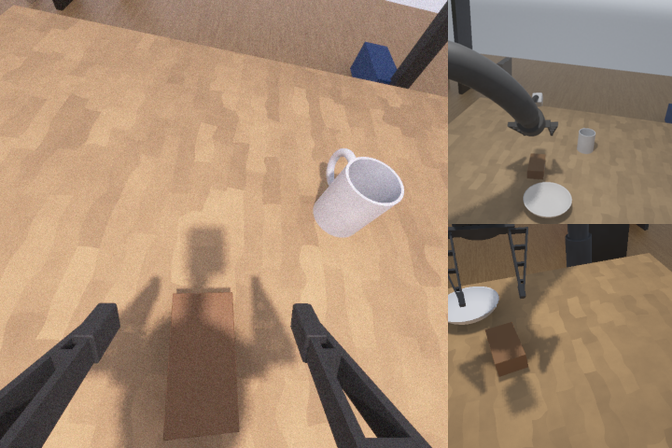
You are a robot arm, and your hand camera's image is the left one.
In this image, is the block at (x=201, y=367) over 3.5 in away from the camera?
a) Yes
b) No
a) Yes
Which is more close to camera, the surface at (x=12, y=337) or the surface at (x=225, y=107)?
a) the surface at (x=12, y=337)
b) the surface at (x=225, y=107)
a) the surface at (x=12, y=337)
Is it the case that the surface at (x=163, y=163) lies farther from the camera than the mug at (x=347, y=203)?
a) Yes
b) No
a) Yes
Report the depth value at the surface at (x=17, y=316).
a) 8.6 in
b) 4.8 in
a) 8.6 in
